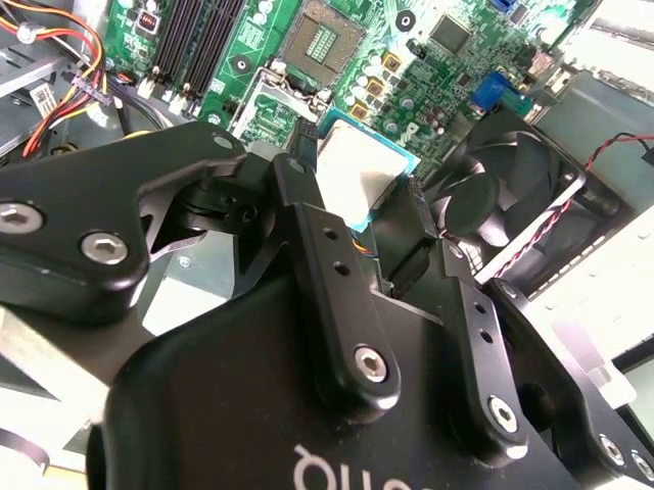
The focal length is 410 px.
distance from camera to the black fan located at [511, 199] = 8 inches.
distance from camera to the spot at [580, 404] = 4 inches.
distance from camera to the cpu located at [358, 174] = 6 inches.
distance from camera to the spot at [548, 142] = 7 inches.
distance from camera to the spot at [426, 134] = 11 inches.
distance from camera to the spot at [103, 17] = 10 inches.
